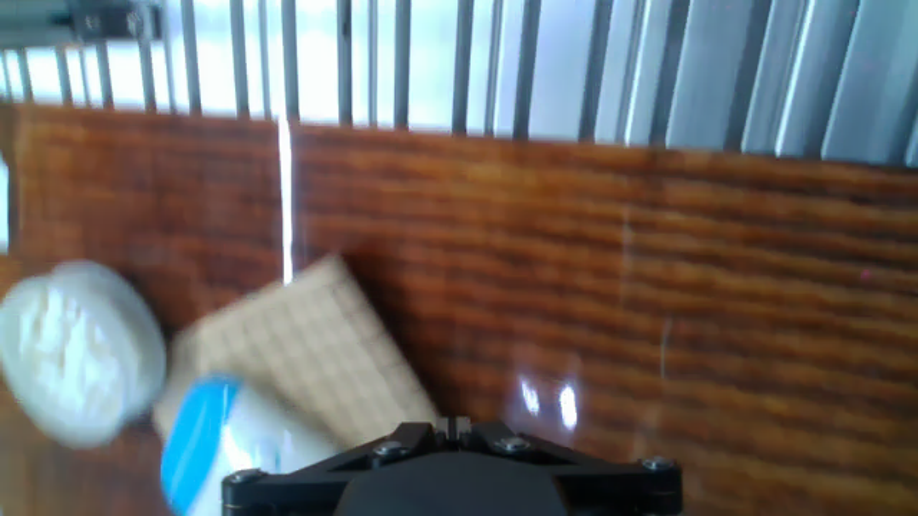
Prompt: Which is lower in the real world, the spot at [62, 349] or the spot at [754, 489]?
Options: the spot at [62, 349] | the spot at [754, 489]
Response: the spot at [754, 489]

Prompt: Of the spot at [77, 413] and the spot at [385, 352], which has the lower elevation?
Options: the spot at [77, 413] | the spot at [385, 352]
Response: the spot at [385, 352]

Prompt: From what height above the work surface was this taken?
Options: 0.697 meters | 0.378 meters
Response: 0.378 meters

